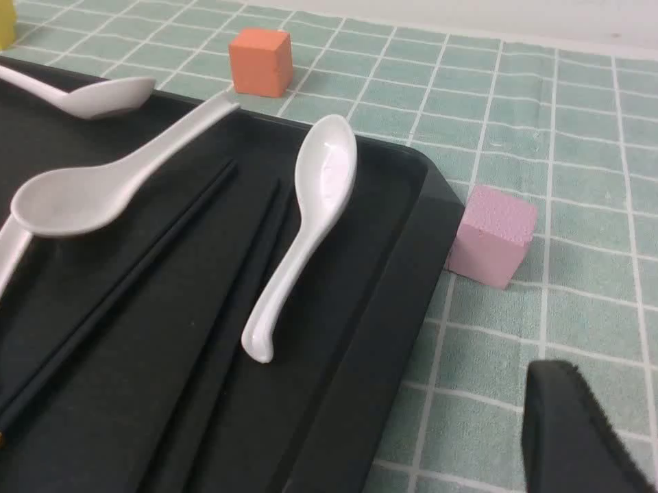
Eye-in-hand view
which nearer the spot at pixel <225, 394> or the chopsticks near <125, 274> = spot at pixel <225, 394>
the spot at pixel <190, 270> distance to camera (centimeters) = 31.4
measured depth of the spot at pixel <70, 160> (centimeters) = 37.8
the spot at pixel <604, 400> depth estimate (centimeters) = 26.1
distance from camera to the spot at pixel <277, 144> (centimeters) = 39.8
true distance the chopsticks near <125, 274> to the spot at pixel <225, 394> (centimeters) = 9.0
depth reading for the spot at pixel <602, 83> (centimeters) = 47.2
depth at the spot at pixel <16, 126> (centimeters) = 40.6
